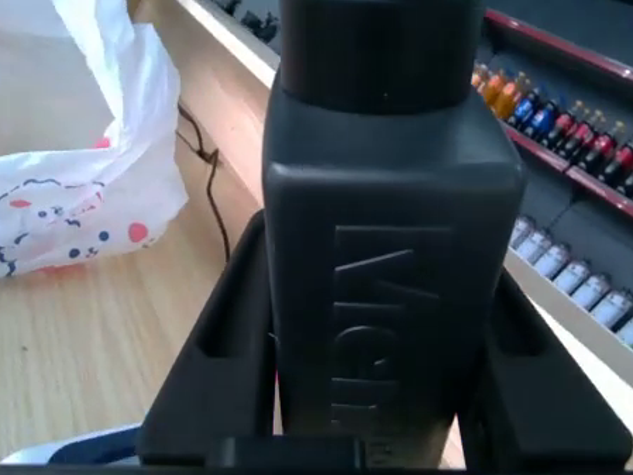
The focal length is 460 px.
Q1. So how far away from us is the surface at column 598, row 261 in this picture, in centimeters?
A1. I'd estimate 166.2 cm.

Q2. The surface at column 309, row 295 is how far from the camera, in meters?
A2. Its depth is about 0.071 m.

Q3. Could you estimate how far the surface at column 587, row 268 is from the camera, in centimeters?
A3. Roughly 154.9 cm.

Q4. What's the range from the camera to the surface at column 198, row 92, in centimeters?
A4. Around 73.8 cm.

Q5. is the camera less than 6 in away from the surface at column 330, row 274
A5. Yes

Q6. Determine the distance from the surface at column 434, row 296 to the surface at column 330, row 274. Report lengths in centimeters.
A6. My estimate is 1.7 cm.

